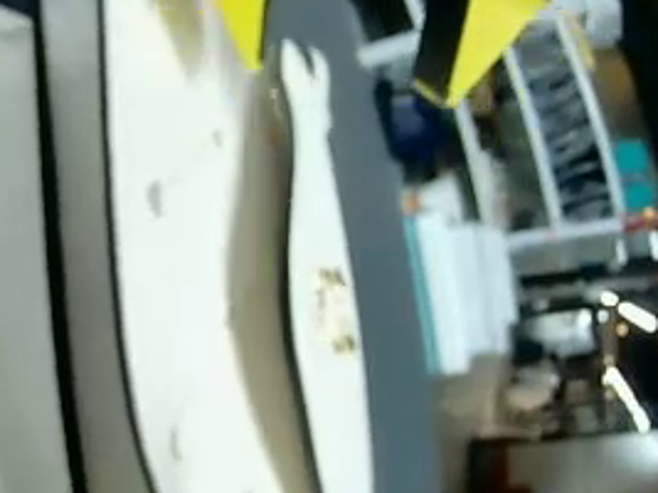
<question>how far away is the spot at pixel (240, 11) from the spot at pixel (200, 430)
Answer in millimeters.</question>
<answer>94 mm</answer>
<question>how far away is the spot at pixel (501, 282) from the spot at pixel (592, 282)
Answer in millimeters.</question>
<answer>1666 mm</answer>
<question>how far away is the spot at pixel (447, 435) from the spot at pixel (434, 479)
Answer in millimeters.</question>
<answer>3874 mm</answer>
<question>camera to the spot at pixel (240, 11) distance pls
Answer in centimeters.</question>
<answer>11.0 cm</answer>
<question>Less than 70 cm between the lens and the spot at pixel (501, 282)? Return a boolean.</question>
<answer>false</answer>
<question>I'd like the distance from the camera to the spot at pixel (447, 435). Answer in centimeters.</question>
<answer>405.1 cm</answer>
